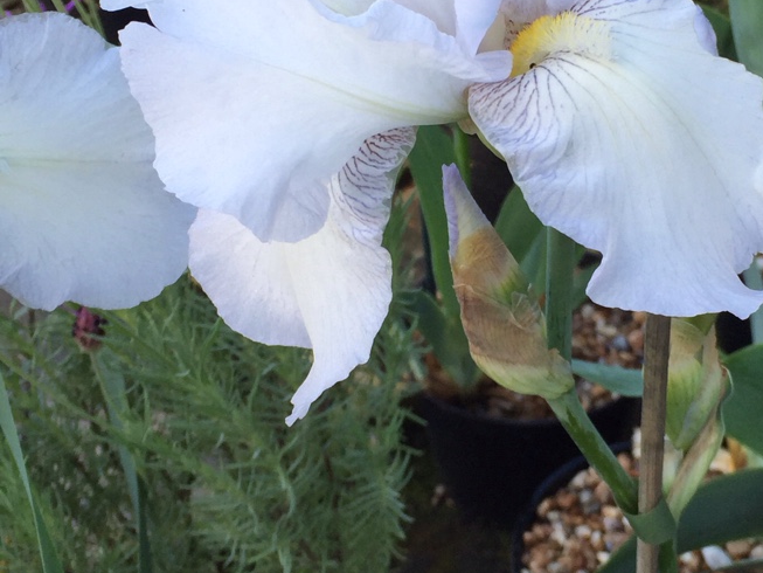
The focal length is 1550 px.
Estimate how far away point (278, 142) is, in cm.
28.0
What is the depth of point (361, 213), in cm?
30.1
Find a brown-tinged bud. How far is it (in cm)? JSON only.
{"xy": [498, 303], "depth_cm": 29.6}
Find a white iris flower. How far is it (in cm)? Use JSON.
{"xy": [442, 47], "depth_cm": 28.5}
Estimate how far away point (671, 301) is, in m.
0.272
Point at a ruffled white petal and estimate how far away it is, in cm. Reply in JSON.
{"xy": [663, 150], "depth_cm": 27.6}
